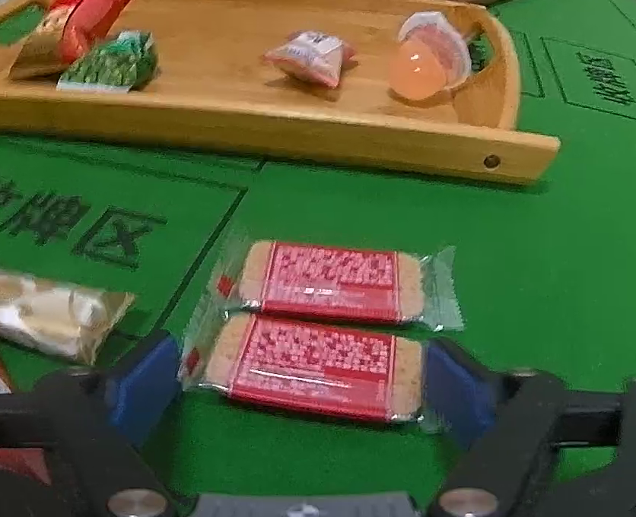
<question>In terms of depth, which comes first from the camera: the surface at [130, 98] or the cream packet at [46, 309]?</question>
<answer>The cream packet at [46, 309], by the look of it.</answer>
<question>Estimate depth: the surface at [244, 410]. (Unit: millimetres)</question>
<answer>It's roughly 162 mm from the lens.</answer>
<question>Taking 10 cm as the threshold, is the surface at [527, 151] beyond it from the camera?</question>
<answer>yes</answer>
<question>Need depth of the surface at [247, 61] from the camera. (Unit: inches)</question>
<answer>Depth: 13.4 in.</answer>
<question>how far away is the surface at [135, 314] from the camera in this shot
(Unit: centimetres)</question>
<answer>Depth: 18.9 cm.</answer>
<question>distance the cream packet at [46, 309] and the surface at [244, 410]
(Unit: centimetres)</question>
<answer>Somewhere around 7.1 cm.</answer>
